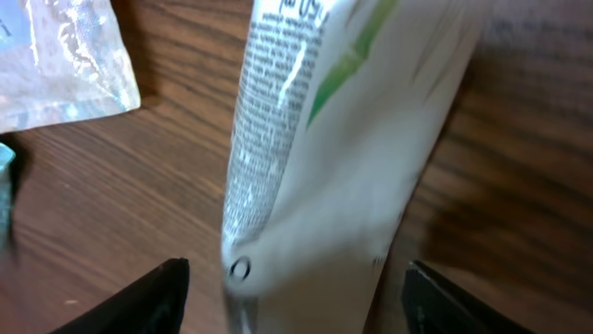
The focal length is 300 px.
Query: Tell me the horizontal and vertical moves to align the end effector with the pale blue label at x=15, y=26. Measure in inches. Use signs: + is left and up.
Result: [4.7, 2.8]
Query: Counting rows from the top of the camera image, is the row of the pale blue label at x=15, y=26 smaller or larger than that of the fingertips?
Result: smaller
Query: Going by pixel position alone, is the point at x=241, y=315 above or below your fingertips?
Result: below
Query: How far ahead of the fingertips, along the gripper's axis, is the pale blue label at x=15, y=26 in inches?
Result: 2.6
